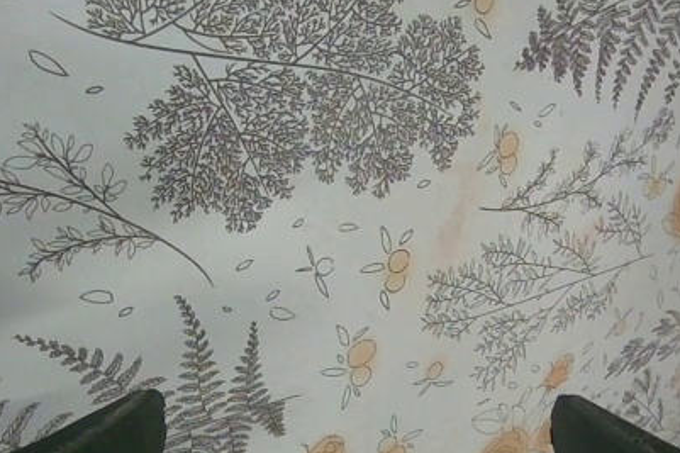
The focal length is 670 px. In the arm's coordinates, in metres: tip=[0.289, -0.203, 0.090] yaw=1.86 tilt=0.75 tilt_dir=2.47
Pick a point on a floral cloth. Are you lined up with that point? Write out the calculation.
Floral cloth: pixel (363, 185)
Where the gripper would land if lowered vertically: (213, 298)
Offset right in the picture ≈ 0.055 m
Offset up in the picture ≈ 0.026 m
Picture right, in the arm's axes = (cos(yaw), sin(yaw)) = (cos(1.86), sin(1.86)) = (-0.285, 0.958)
Picture up, in the arm's axes = (-sin(yaw), cos(yaw)) = (-0.958, -0.285)
Move = offset right · picture right + offset up · picture up = 0.055 · (-0.285, 0.958) + 0.026 · (-0.958, -0.285) = (-0.041, 0.045) m
New position = tip + move = (0.289, -0.203) + (-0.041, 0.045) = (0.248, -0.158) m
Distance to move = √((-0.041)² + 0.045²) = 0.061 m
Lined up (within 0.02 m)? 0.061 ≥ 0.02, so no
